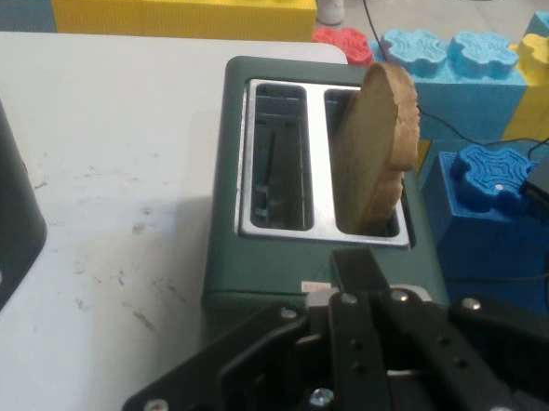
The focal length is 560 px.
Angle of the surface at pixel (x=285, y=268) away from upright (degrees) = 89
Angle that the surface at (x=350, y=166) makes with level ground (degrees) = 81
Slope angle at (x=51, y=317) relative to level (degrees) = 0
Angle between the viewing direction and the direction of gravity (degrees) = 43
